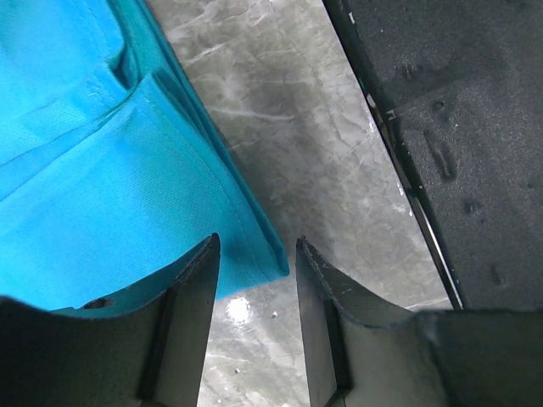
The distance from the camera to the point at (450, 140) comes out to 13.3 cm.
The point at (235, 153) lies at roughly 15.3 cm from the camera.
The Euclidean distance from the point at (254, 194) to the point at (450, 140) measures 8.6 cm.
